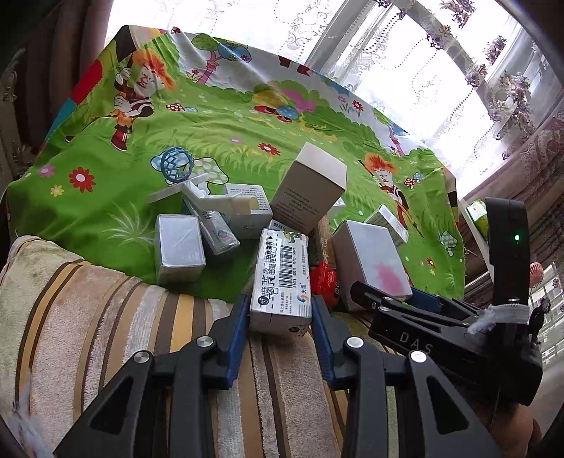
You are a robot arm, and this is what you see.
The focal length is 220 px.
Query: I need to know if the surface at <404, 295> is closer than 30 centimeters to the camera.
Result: yes
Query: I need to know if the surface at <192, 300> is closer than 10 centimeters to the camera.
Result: no
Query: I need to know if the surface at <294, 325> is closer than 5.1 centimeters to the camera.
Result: no
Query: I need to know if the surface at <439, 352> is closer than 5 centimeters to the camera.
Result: no
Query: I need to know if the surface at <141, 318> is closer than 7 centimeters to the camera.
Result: no
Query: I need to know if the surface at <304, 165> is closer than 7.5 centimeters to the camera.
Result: no
